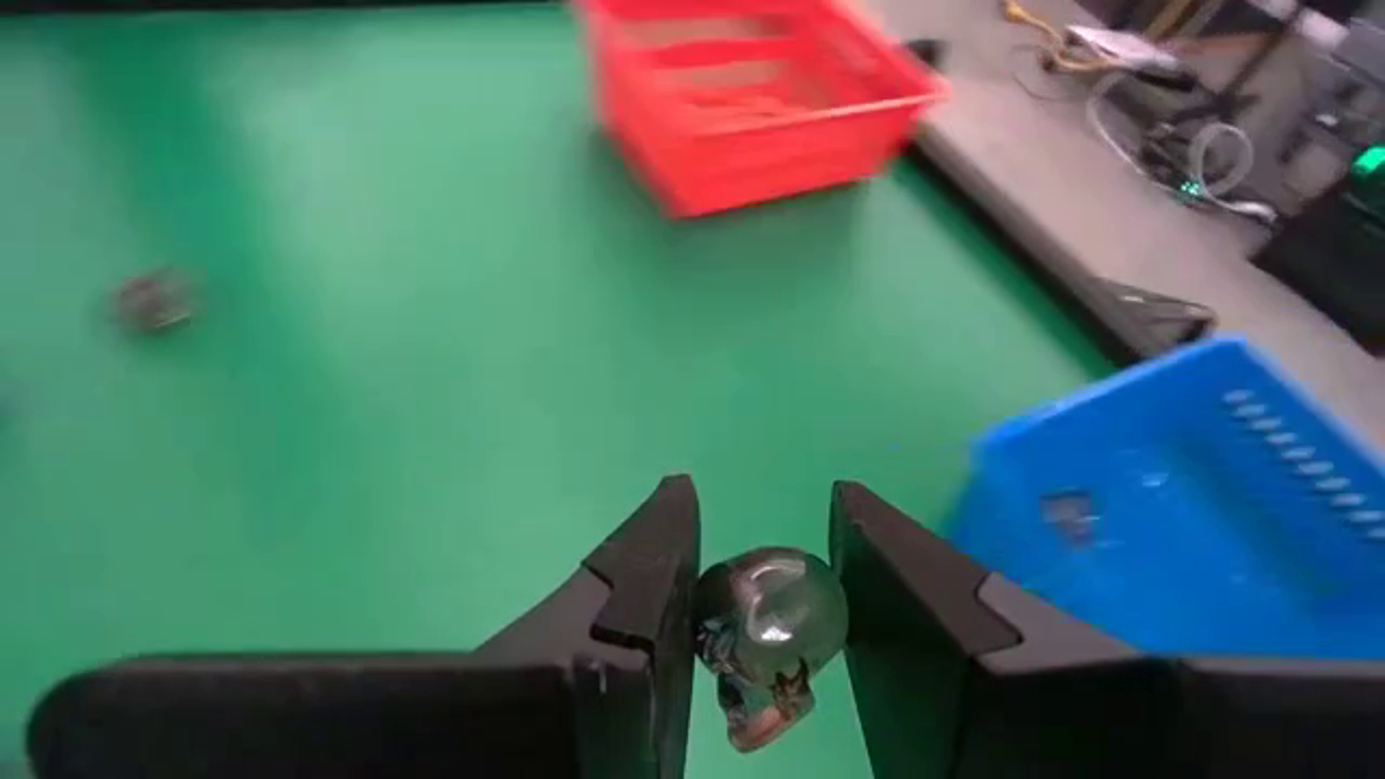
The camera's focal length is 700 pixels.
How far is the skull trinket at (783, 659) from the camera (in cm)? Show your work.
Real span ~ 2.1 cm
Opposite edges: (744, 554), (805, 716)
Span in the image = sqrt((805 - 744)**2 + (716 - 554)**2) = 173 px
Depth = focal length * real span / span in the image = 700 * 2.1 / 173 = 8.5 cm
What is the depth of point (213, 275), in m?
0.25
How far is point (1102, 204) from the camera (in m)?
2.05
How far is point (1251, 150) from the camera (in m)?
2.27
